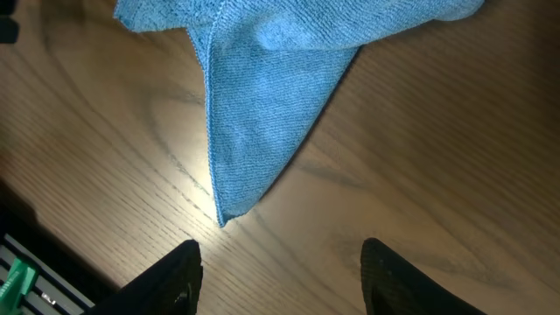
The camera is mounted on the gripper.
Say whether the cloth at (276, 46) is less than 210 millimeters from the pincer tips.
A. Yes
B. No
-> A
